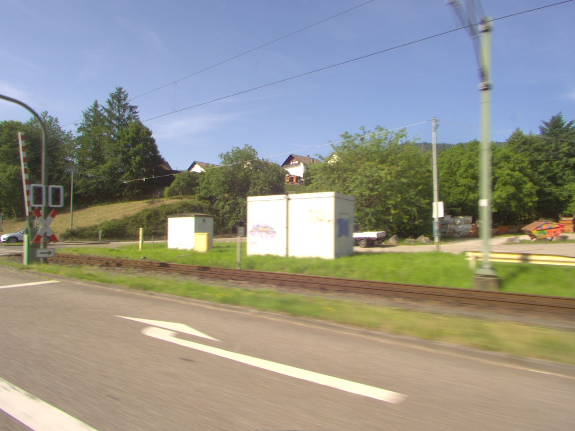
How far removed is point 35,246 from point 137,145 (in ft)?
179

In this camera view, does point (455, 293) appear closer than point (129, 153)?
Yes

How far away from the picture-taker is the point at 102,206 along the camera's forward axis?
58465 mm

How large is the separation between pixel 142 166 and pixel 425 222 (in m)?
48.2

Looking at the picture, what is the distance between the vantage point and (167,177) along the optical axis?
232 ft

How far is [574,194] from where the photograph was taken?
58914mm

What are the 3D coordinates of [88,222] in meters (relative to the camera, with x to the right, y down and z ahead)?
(-27.53, 0.96, 48.88)

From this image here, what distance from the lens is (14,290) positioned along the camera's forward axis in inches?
324

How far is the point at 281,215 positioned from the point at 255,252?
2.45m

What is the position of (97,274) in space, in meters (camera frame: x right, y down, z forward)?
(-5.50, 1.66, 10.23)

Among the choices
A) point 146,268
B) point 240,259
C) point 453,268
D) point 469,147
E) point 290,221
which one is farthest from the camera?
point 469,147

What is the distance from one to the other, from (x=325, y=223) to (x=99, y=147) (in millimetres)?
62145

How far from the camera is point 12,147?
2563 inches

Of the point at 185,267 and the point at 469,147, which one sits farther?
the point at 469,147

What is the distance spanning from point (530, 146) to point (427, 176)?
35105 millimetres

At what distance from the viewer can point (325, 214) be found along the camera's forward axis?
53.5 ft

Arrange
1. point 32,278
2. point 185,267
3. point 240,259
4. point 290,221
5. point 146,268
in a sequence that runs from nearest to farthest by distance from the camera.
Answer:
point 32,278 → point 146,268 → point 185,267 → point 240,259 → point 290,221

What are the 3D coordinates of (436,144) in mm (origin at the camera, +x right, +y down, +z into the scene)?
(8464, -3886, 20053)

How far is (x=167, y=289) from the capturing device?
7.83 meters

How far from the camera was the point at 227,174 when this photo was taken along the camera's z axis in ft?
188

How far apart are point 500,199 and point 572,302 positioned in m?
50.6

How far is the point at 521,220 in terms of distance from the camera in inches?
2436

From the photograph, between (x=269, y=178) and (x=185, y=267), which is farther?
(x=269, y=178)
